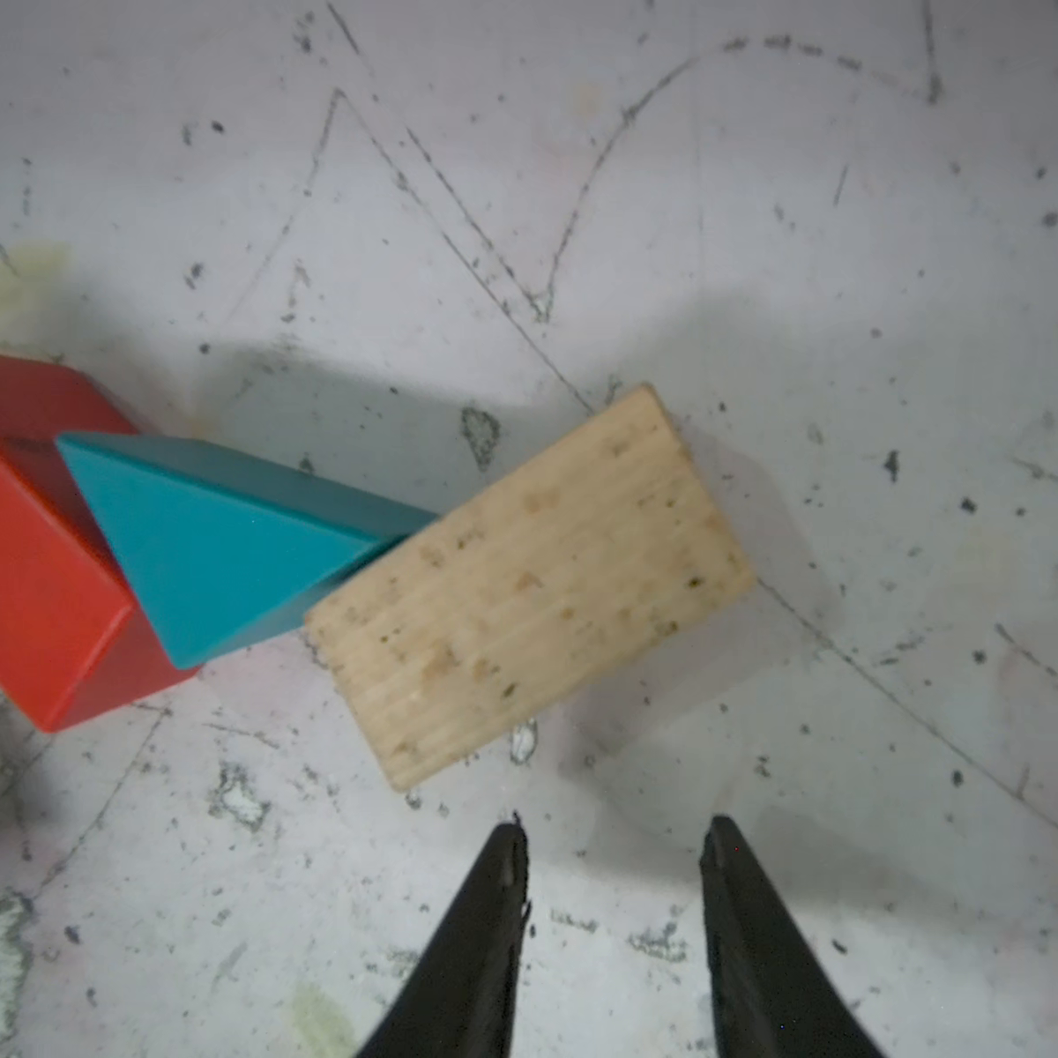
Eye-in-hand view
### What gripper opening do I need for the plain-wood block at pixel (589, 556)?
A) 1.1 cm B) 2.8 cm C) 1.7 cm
B)

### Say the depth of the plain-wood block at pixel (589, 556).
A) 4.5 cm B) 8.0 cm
B)

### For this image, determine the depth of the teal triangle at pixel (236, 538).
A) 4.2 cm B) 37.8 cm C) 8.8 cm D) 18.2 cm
C)

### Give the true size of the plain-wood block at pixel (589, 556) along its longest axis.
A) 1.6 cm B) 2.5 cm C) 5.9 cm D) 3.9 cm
C)

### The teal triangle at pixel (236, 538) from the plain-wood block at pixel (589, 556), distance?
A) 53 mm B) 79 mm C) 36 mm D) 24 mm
A)

